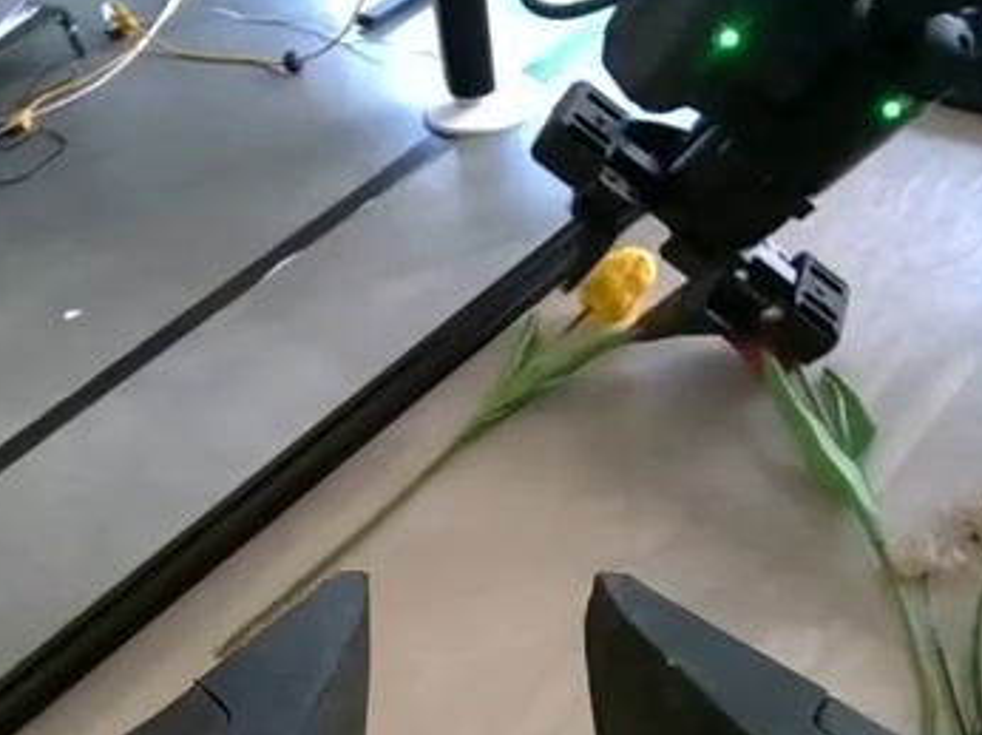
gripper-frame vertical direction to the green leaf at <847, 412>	down
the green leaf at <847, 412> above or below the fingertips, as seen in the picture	above
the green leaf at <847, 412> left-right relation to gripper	right
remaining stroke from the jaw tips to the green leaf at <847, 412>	34.7 centimetres
